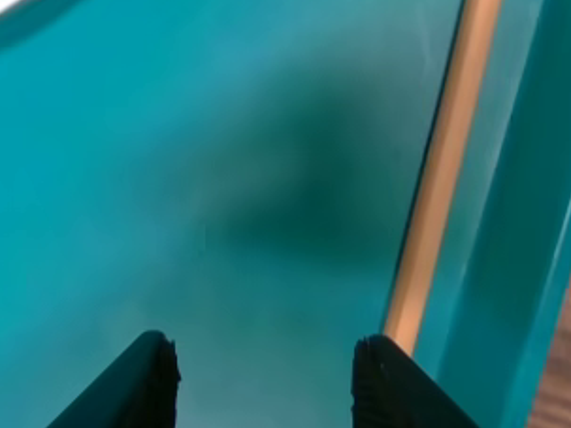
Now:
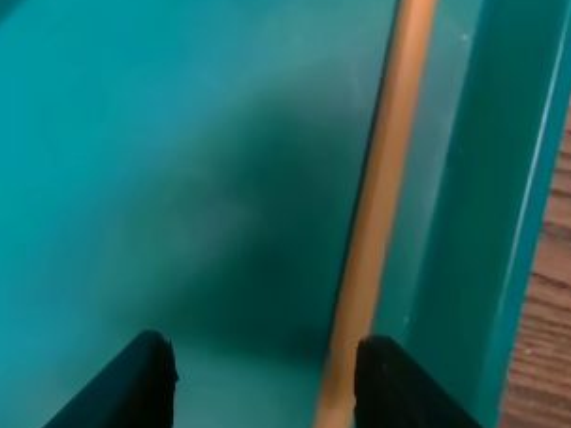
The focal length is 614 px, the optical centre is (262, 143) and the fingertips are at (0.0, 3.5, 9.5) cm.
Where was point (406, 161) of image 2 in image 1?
[471, 122]
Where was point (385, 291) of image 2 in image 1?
[447, 240]
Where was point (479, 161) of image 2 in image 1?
[541, 126]
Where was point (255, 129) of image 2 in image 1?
[315, 82]
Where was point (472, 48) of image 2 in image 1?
[538, 20]
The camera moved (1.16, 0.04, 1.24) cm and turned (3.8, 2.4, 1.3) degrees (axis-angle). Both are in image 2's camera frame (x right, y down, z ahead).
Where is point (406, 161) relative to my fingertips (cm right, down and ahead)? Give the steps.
In image 1: (471, 122)
Lens distortion: small
Without the rotation = (471, 122) rotated by (-3.8, -2.4, -1.3) degrees = (443, 158)
Shift in x = 443 - 406 = 37 px
Pixels from centre = 443 - 262 = 181 px
Depth = (focal length * move right - pixels from centre * move ahead) / shift = (614 * 1.16 - 181 * 1.24) / 37 = (712.24 - 224.44) / 37 = 487.8 / 37 = 13.2 cm
Right of the camera = (x - centre x) * depth / focal length = (406 - 262) * 13.2 / 614 = 3.1 cm
Down from the camera = (y - centre y) * depth / focal length = (161 - 143) * 13.2 / 614 = 0.4 cm
From the fingertips = (right, down, depth) - fingertips = (3.1, 0.4, 13.2) - (0.0, 3.5, 9.5) = (3.1, -3.1, 3.7) cm
Between the fingers? no
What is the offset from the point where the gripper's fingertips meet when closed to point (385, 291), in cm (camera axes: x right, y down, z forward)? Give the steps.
In image 1: (447, 240)
Lens distortion: small
Without the rotation = (447, 240) rotated by (-3.8, -2.4, -1.3) degrees = (424, 277)
Shift in x = 424 - 385 = 39 px
Pixels from centre = 424 - 262 = 162 px
Depth = (focal length * move right - pixels from centre * move ahead) / shift = (614 * 1.16 - 162 * 1.24) / 39 = (712.24 - 200.88) / 39 = 511.36 / 39 = 13.1 cm
Right of the camera = (x - centre x) * depth / focal length = (385 - 262) * 13.1 / 614 = 2.6 cm
Down from the camera = (y - centre y) * depth / focal length = (291 - 143) * 13.1 / 614 = 3.2 cm
From the fingertips = (right, down, depth) - fingertips = (2.6, 3.2, 13.1) - (0.0, 3.5, 9.5) = (2.6, -0.3, 3.6) cm
Between the fingers? no
